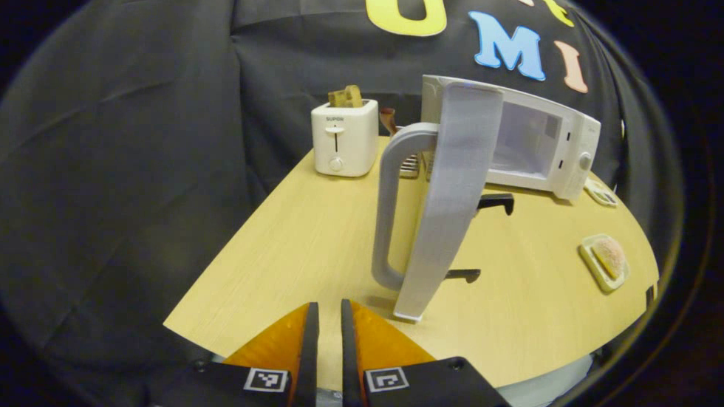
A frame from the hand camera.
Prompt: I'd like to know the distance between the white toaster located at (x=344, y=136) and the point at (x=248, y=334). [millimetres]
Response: 445

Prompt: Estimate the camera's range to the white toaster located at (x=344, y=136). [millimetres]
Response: 488

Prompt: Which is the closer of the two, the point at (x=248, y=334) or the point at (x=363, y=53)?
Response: point at (x=248, y=334)

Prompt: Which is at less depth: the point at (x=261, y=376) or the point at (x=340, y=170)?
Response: point at (x=261, y=376)

